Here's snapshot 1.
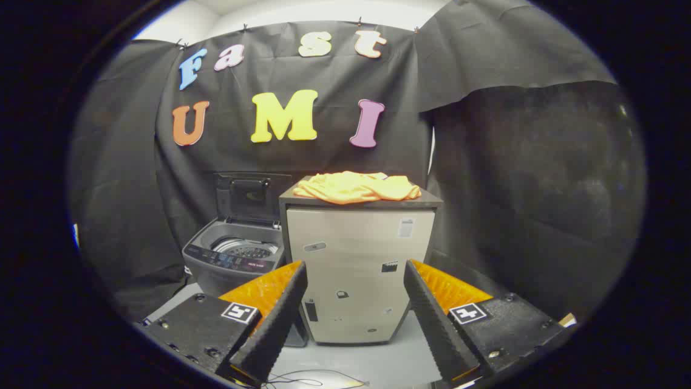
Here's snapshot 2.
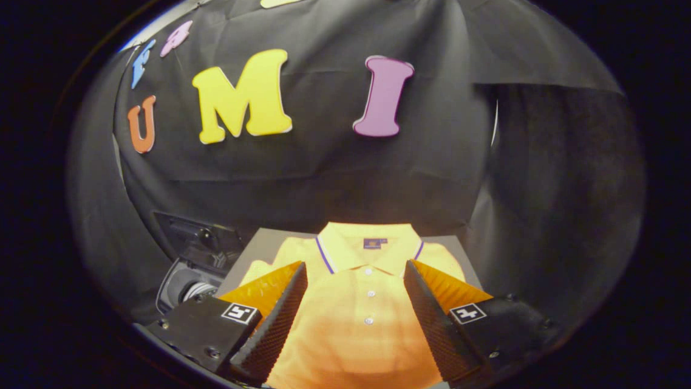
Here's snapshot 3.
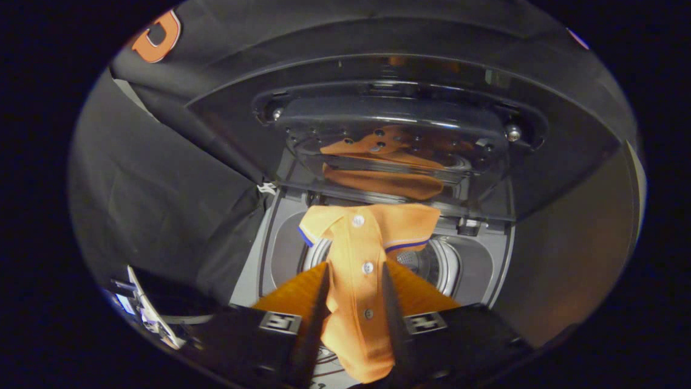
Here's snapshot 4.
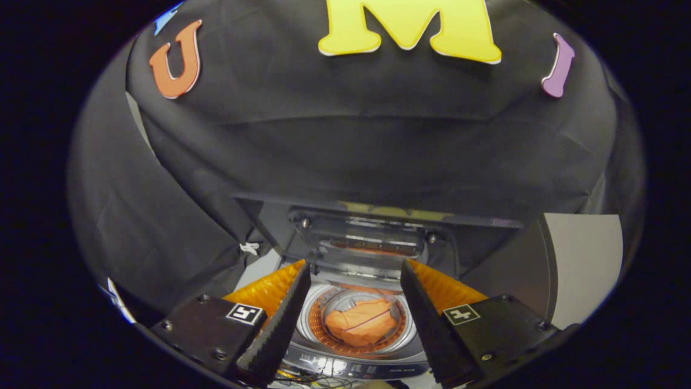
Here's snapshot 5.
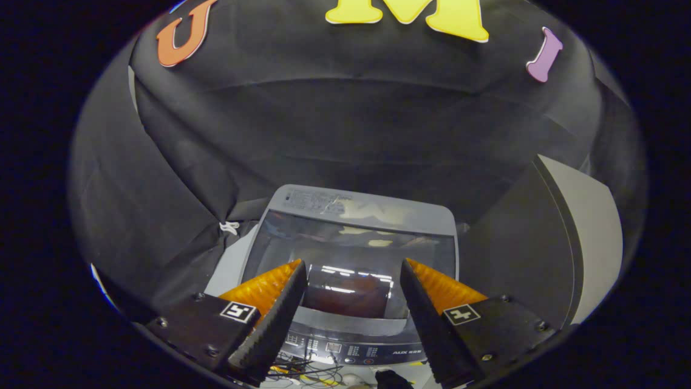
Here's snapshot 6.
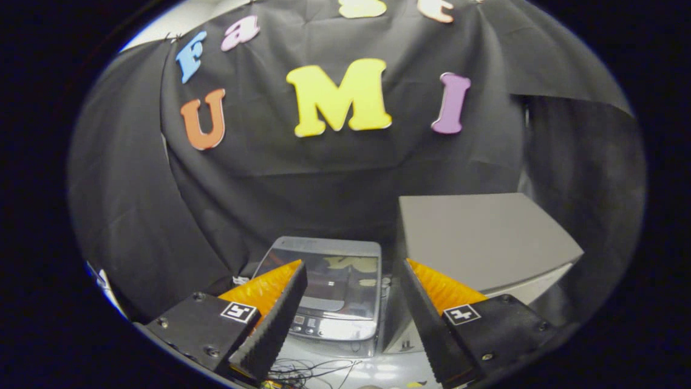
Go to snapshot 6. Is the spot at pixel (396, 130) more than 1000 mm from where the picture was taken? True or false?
False

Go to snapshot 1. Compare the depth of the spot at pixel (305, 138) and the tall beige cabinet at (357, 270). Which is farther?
The spot at pixel (305, 138)

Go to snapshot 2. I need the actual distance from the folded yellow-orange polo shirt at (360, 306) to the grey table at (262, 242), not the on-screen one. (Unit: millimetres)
224 mm

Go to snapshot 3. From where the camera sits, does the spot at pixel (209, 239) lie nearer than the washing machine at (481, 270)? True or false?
False

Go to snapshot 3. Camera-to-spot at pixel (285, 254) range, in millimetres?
276 mm

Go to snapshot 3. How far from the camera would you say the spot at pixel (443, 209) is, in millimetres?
196 mm

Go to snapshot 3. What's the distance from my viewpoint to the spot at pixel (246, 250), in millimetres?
1220 mm

